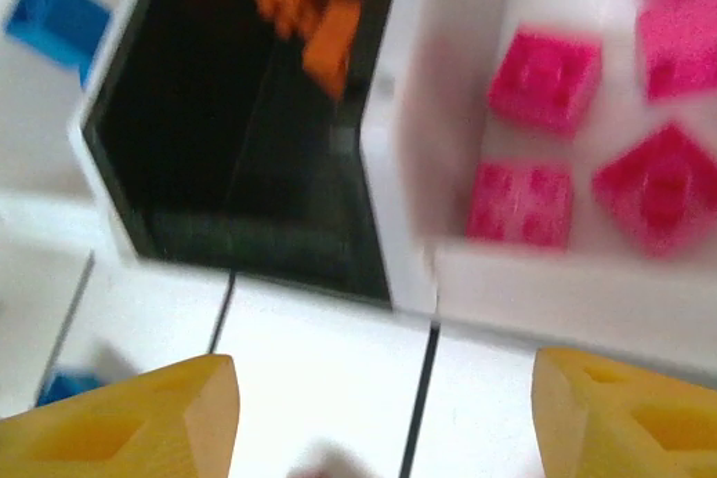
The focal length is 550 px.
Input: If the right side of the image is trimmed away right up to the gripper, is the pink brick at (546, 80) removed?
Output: yes
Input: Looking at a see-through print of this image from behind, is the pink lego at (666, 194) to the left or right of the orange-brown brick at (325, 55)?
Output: left
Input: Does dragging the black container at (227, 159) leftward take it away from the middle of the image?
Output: yes
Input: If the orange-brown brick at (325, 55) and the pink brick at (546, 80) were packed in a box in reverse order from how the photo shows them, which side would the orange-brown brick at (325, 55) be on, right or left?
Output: right
